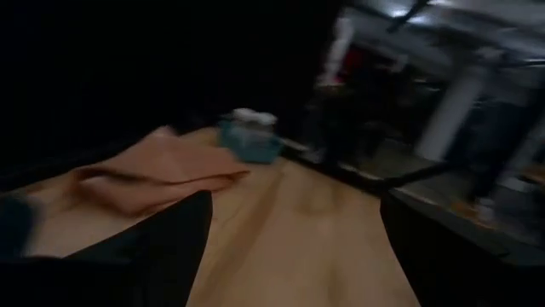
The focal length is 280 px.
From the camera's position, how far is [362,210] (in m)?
0.627

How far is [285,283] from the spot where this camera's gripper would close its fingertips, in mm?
264

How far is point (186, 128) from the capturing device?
27.10 inches

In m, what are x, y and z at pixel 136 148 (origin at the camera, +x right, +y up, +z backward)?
(-0.234, 0.012, -0.467)

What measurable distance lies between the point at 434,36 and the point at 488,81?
3.893ft

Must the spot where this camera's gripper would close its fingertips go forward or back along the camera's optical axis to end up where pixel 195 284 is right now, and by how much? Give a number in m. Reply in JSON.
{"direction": "forward", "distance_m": 0.180}

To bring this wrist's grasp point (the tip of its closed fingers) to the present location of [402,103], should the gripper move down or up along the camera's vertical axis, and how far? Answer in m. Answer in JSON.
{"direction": "up", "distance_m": 0.125}

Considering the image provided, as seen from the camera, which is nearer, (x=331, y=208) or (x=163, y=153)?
(x=163, y=153)

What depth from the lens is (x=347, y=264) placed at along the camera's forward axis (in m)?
0.415

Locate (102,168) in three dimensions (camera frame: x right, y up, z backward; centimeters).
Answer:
(-22.7, -1.6, -36.3)

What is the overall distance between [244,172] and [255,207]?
8.2 centimetres

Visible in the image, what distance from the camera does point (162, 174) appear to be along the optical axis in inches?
16.80

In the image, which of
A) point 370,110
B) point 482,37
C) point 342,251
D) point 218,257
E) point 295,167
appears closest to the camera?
point 218,257

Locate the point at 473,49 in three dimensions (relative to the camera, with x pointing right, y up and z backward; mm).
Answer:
(3340, 1789, -4564)

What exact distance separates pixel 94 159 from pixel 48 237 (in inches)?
6.66

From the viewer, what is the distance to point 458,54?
4.643 metres

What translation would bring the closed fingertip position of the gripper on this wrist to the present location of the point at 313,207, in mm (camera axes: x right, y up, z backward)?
(69, -84, -444)

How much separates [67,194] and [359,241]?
0.450 m

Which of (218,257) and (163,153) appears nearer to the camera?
(218,257)

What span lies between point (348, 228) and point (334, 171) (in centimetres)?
26.6

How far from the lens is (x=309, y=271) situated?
372 millimetres

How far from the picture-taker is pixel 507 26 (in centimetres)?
435.4

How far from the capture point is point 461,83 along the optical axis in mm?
4743

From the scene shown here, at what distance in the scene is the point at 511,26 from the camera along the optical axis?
4342 millimetres

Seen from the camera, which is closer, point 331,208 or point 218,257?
point 218,257

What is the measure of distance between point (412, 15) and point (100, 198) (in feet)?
18.290

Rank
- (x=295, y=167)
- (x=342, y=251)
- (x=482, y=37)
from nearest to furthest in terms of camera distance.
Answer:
(x=342, y=251), (x=295, y=167), (x=482, y=37)
